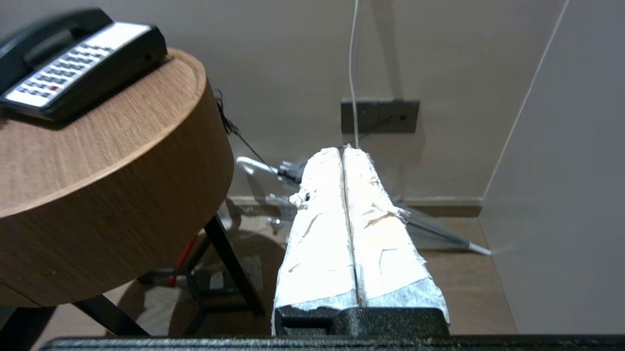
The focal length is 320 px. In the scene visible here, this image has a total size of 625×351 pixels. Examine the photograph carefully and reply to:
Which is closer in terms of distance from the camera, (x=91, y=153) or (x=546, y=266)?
(x=91, y=153)

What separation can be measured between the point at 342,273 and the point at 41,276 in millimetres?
416

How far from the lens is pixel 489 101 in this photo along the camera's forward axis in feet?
2.244

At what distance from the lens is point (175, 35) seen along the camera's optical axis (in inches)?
24.85

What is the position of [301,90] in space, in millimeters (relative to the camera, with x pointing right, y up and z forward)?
(-25, 199, 700)

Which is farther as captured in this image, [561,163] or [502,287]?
[502,287]

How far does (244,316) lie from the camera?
799mm

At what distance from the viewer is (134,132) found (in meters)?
0.372

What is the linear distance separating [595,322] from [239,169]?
0.813 m

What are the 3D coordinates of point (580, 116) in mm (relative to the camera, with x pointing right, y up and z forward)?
(438, 104, 507)

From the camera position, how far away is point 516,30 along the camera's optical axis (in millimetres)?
572

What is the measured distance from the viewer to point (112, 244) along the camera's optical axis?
355 millimetres

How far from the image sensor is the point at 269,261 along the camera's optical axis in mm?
919

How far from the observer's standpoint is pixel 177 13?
599 mm

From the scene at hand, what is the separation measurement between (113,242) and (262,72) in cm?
45.8

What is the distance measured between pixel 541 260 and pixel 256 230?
0.741 metres

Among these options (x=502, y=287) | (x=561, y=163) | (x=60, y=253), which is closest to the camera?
(x=60, y=253)

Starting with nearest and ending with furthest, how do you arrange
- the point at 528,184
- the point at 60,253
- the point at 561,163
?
the point at 60,253 → the point at 561,163 → the point at 528,184

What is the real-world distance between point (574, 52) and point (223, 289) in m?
0.909

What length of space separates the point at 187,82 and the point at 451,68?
19.93 inches

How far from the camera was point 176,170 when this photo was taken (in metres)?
0.376

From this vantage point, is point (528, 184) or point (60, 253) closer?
point (60, 253)

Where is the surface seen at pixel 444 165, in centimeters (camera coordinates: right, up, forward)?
(35.0, 3.7, 83.3)
